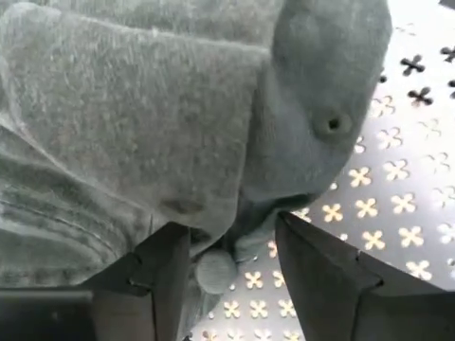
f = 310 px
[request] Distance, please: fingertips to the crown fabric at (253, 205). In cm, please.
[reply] 1.7 cm
